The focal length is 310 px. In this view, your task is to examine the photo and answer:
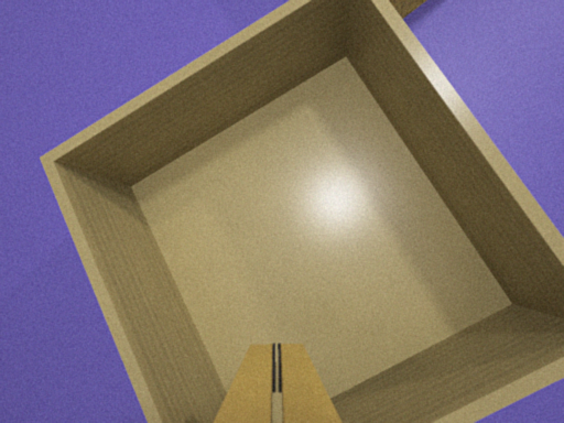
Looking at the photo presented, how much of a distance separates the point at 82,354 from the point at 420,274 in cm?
17.2

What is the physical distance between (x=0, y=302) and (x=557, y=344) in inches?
9.83

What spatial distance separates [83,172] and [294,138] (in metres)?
0.096

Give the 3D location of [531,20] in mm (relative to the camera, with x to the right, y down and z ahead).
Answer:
(118, -90, 148)

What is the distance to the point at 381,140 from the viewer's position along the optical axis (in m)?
0.149

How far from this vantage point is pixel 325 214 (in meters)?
0.148

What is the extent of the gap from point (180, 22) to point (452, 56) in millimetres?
146

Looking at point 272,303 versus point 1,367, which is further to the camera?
point 1,367

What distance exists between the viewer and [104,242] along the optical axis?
0.398 feet

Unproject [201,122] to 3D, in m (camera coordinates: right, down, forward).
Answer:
(-0.038, -0.041, 0.145)

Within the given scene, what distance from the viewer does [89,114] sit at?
17.9 cm

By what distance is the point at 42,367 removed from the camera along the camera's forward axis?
16.4 centimetres

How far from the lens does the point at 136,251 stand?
138mm

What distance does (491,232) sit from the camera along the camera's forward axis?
116 mm

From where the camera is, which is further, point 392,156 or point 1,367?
point 1,367

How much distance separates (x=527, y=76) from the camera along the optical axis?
0.145 m

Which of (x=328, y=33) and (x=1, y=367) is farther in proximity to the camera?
(x=1, y=367)
